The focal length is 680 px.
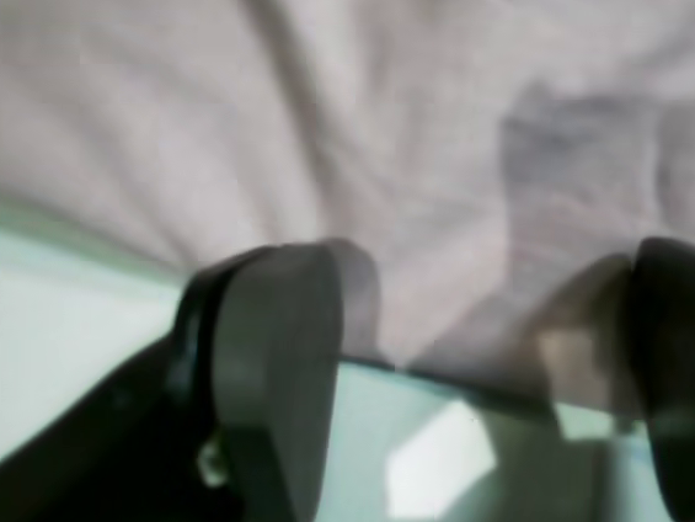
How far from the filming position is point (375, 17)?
0.126 m

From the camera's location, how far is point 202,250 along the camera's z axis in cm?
12.2

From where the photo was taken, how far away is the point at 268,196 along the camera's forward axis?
12.4cm

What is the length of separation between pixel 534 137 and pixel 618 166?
1.6 cm

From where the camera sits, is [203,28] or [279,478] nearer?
[279,478]

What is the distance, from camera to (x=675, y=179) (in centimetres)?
11.3

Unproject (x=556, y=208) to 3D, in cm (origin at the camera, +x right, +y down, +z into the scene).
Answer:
(3.7, -0.9, 11.6)

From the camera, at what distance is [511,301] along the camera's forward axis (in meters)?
0.115

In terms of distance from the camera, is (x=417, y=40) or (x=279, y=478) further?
(x=417, y=40)

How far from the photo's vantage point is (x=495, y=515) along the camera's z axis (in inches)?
5.14

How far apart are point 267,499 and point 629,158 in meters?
0.082

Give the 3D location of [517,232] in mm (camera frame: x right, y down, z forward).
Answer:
(30, -5, 116)

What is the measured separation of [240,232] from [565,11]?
0.070 metres

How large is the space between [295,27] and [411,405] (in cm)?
7.1

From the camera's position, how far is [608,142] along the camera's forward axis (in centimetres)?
11.5

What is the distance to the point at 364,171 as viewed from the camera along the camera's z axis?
0.398 ft

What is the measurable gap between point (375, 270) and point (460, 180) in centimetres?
2.2

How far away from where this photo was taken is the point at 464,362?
0.382 ft

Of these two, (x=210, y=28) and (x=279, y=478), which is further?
(x=210, y=28)

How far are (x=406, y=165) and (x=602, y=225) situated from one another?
0.036 meters

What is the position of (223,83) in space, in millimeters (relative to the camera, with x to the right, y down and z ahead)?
(-21, -31, 127)
